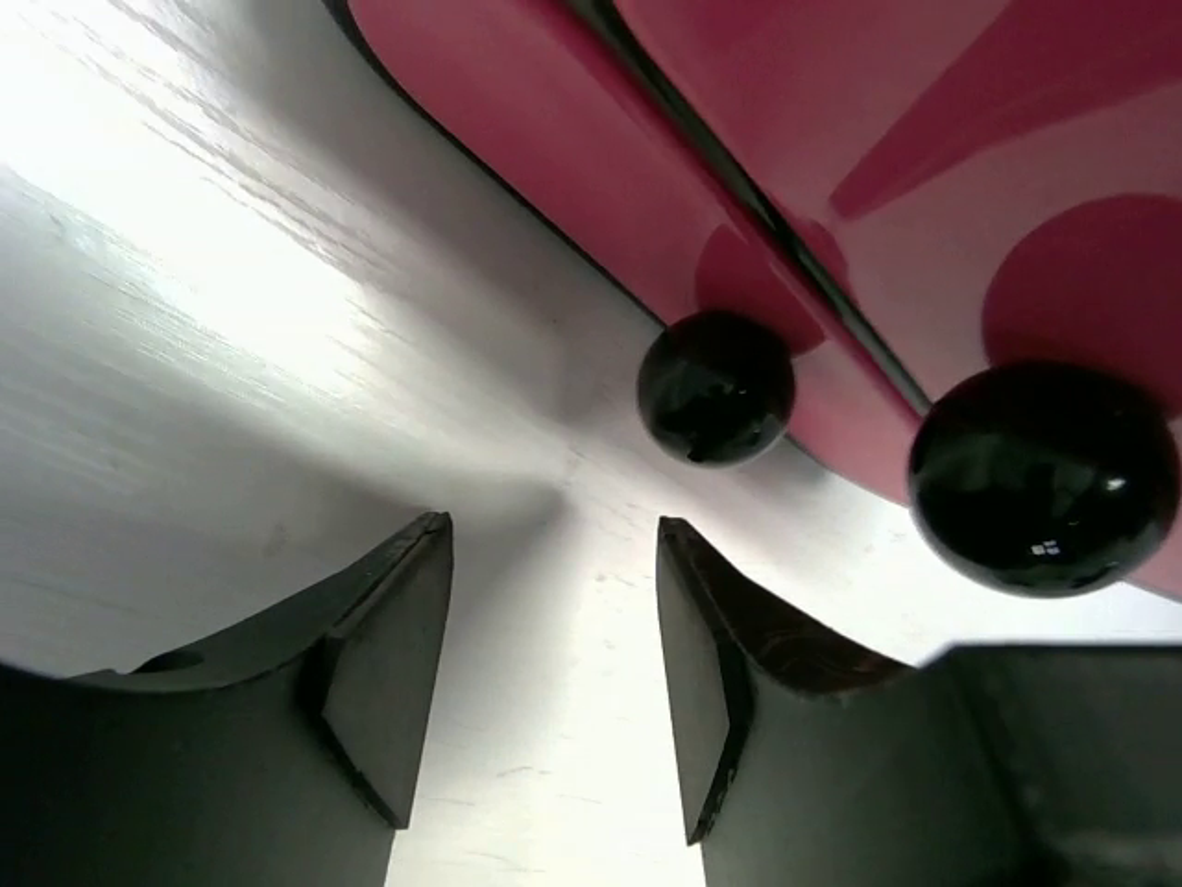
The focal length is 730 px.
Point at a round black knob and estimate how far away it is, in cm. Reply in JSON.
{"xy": [1044, 462], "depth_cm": 9.1}
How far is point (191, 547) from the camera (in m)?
0.128
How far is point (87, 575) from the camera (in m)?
0.120
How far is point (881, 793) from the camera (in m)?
0.046
